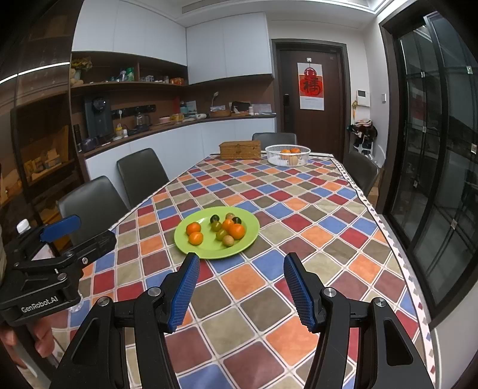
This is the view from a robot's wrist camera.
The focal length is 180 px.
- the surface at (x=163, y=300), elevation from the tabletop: 218 millimeters
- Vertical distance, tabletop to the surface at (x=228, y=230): 28 millimeters
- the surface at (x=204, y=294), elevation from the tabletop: 0 millimeters
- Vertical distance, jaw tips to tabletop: 198 millimeters
